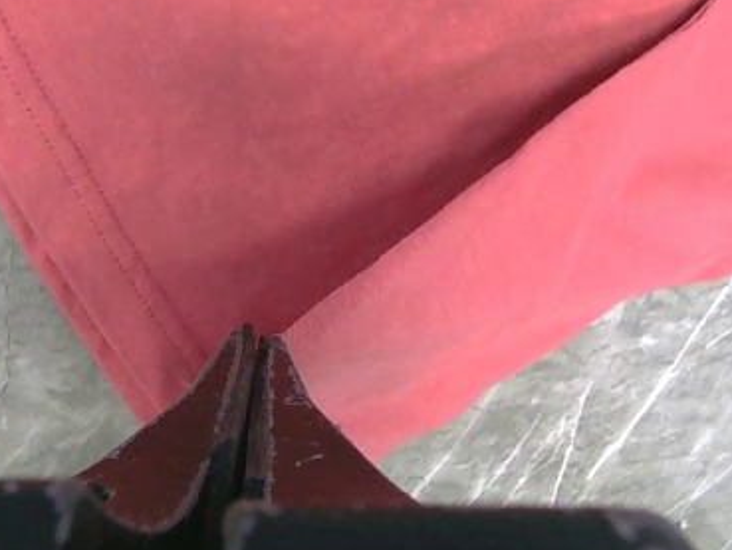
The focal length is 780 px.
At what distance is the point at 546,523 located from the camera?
1.34 inches

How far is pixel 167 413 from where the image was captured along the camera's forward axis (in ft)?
0.33

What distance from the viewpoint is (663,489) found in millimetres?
375

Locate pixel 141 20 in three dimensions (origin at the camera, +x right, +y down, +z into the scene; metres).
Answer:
(-0.054, -0.061, 0.180)

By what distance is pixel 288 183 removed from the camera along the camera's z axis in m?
0.21

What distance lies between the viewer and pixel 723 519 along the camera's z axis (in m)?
0.41

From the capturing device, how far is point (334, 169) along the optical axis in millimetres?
217

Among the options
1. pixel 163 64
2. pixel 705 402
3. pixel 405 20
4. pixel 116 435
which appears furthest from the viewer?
pixel 705 402

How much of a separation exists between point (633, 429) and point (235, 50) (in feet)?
0.81

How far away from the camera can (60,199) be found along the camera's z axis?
190 mm

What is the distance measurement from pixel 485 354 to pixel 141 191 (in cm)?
11.8

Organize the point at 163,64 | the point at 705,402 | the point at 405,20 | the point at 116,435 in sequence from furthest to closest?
the point at 705,402 → the point at 116,435 → the point at 405,20 → the point at 163,64

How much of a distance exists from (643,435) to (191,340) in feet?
0.73

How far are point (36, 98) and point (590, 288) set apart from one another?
17.7 cm

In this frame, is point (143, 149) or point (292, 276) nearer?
point (143, 149)

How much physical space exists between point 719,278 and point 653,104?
123 millimetres

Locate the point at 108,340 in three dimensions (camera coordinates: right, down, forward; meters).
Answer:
(-0.071, 0.018, 0.209)

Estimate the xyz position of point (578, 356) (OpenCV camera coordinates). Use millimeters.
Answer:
(82, 32, 313)

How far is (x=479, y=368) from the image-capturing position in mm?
255

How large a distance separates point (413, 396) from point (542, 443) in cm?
9.8

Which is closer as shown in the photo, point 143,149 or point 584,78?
point 143,149

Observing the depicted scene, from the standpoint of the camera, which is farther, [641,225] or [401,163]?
[641,225]

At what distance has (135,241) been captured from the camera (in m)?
0.20
